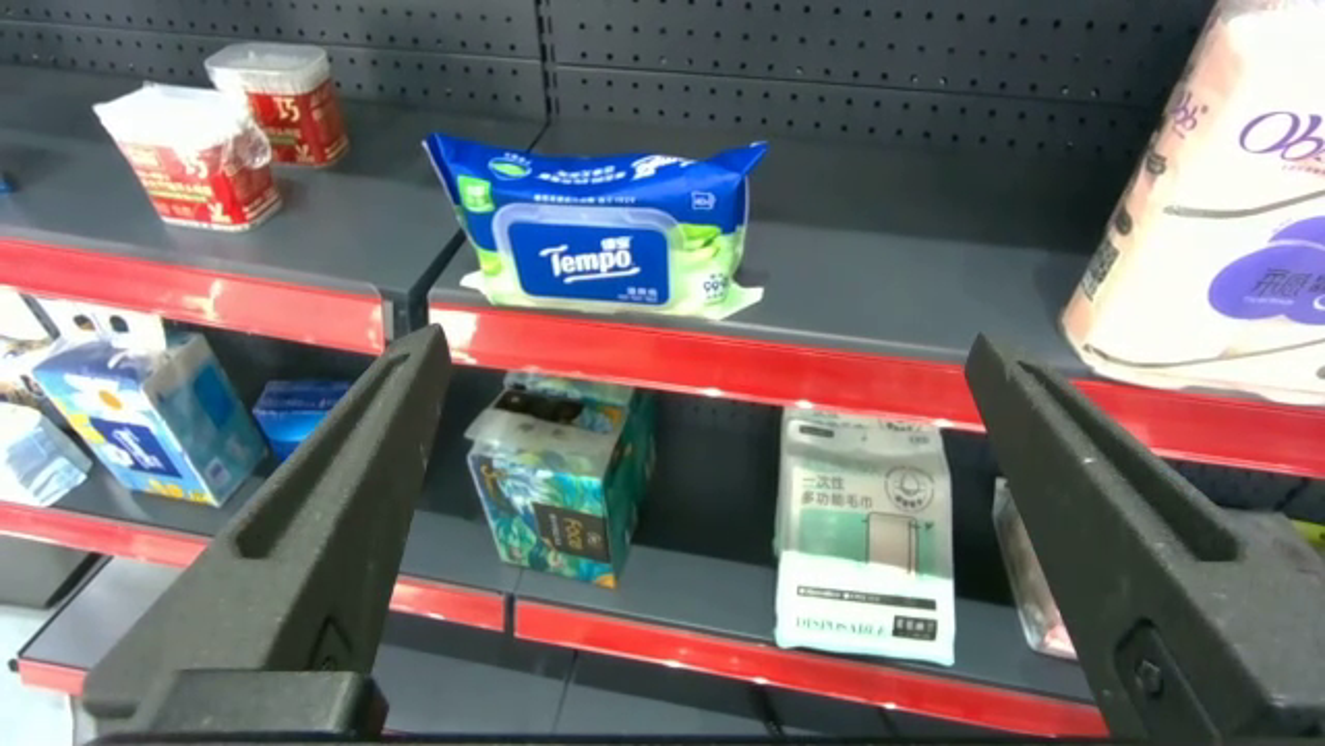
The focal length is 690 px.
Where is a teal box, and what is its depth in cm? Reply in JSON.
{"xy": [150, 405], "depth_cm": 67.6}
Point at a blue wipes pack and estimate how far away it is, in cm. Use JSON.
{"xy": [605, 235], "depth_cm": 38.7}
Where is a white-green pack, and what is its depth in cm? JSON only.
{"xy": [862, 539], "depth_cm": 69.1}
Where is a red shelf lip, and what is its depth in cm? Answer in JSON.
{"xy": [319, 318], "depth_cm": 45.5}
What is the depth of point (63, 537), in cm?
80.3
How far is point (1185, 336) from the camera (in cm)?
36.6
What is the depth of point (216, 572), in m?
0.077
